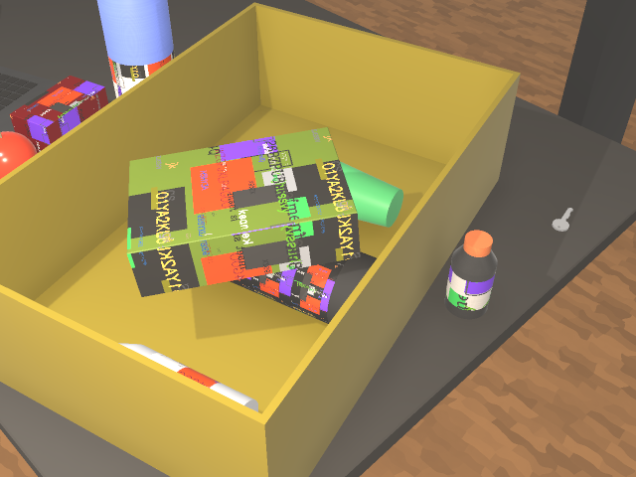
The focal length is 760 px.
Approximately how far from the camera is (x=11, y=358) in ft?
2.472

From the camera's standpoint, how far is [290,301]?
0.842 metres

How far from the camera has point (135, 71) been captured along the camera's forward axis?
100.3cm

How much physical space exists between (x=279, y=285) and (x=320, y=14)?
78.3cm

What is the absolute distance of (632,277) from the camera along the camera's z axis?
2148 mm

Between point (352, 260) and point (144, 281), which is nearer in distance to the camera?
point (144, 281)

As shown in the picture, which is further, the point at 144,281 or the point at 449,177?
the point at 449,177

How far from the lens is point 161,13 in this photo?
974 mm

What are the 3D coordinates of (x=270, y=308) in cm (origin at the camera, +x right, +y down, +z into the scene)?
(-5.5, 8.1, 88.6)

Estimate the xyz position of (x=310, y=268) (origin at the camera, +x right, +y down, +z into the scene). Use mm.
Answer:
(-8, 33, 821)

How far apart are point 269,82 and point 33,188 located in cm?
45.6

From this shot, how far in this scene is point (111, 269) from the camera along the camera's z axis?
93.2 centimetres

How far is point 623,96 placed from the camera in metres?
2.186

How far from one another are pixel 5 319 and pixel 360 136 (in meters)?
0.610

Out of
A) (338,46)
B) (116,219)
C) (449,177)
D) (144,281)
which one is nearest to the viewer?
(144,281)

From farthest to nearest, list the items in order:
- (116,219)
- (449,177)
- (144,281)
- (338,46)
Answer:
1. (338,46)
2. (116,219)
3. (449,177)
4. (144,281)

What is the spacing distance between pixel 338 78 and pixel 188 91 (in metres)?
0.221

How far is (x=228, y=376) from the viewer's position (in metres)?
0.813

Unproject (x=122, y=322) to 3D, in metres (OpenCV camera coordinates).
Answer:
(-0.223, 0.096, 0.869)

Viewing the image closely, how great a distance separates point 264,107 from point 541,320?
1.147 m

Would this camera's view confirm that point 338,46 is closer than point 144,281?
No

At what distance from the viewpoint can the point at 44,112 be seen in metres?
1.059

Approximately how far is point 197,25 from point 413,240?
82.1 centimetres
